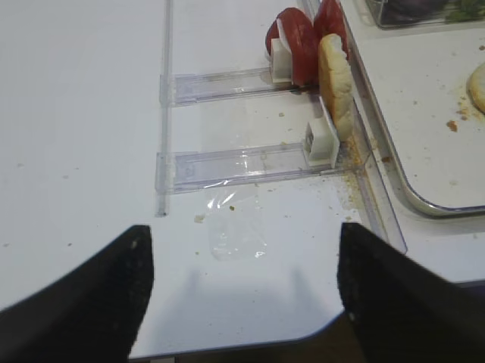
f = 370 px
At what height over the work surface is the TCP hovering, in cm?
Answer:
The drop is 15.9 centimeters.
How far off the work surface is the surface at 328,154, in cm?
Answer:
It's 2.1 centimeters up.
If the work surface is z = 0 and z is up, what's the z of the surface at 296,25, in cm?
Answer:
Its height is 6.2 centimeters.
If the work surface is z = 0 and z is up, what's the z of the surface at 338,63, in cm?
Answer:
Its height is 8.4 centimeters.
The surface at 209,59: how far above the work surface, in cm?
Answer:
It's 0.0 centimeters up.
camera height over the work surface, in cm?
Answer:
The camera is at 27.6 centimeters.
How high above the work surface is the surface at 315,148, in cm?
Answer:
It's 2.8 centimeters up.
